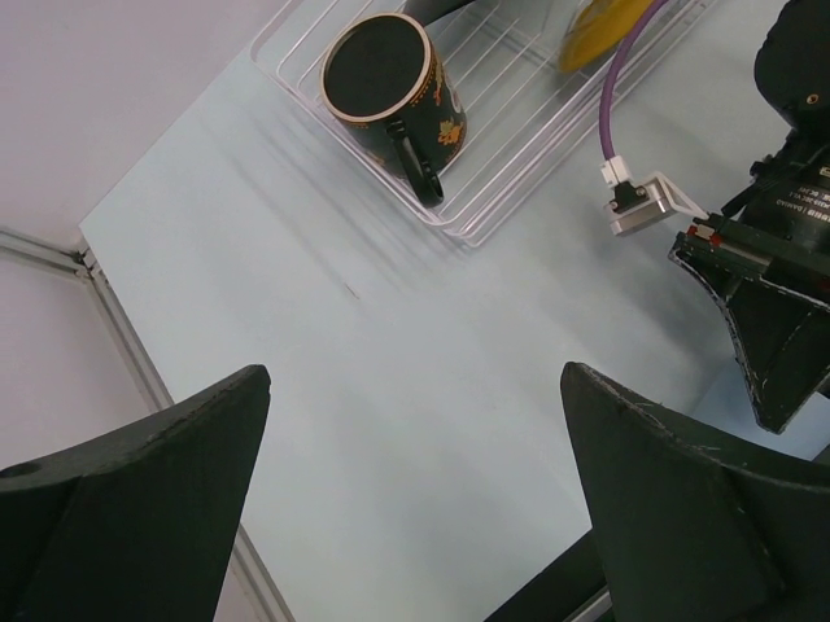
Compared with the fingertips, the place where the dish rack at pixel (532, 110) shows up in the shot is higher.
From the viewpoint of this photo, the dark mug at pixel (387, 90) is 16.5in away.
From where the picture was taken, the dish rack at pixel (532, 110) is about 19.9in away.
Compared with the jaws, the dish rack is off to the right.
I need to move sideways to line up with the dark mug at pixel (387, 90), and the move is 0.9in left.
